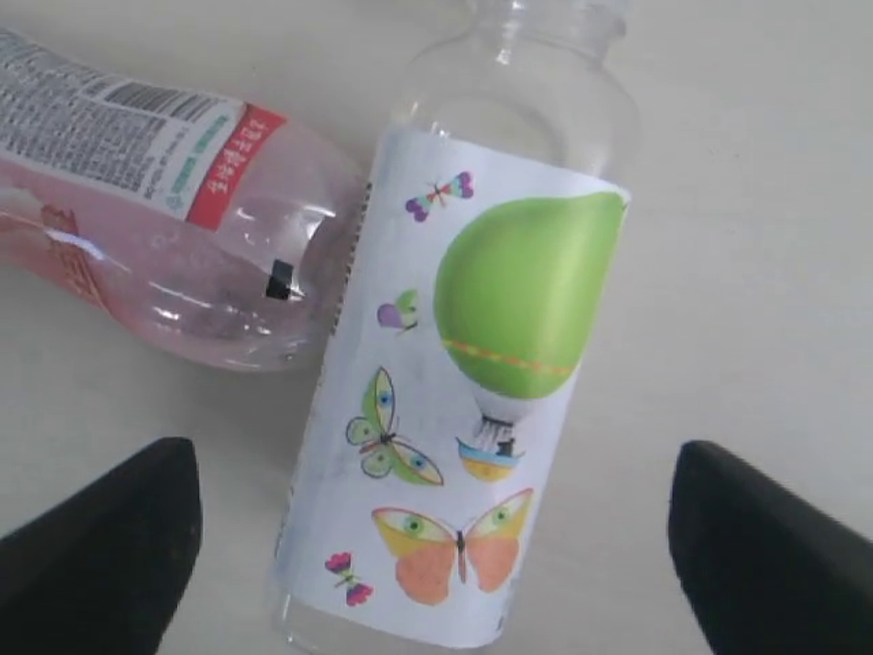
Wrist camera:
Taking x to grow rightward, would the offset dx = x_object - x_centre for the pink-red bottle at pixel x=164, y=234 be positive or negative?
A) negative
B) positive
A

Suppose a caption reads 'the green-label bottle at pixel x=471, y=396 appears on the right side of the pink-red bottle at pixel x=164, y=234'. Is the caption in error?
A) yes
B) no
B

